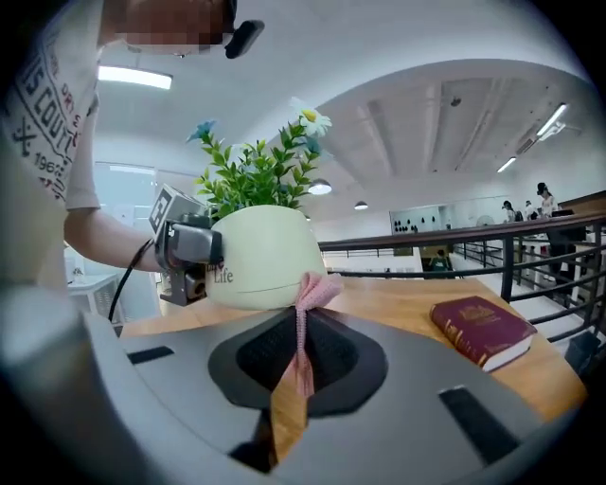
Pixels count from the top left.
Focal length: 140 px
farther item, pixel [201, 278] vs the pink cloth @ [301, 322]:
Pixel [201, 278].
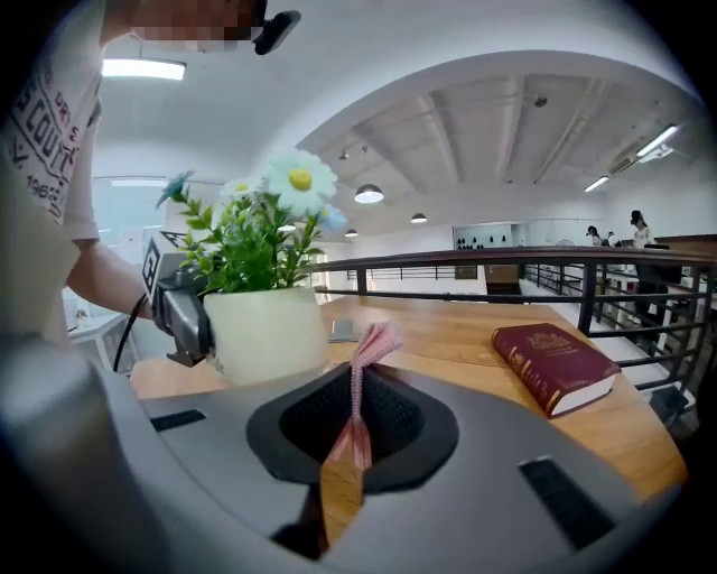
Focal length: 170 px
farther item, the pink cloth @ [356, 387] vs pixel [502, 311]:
Pixel [502, 311].
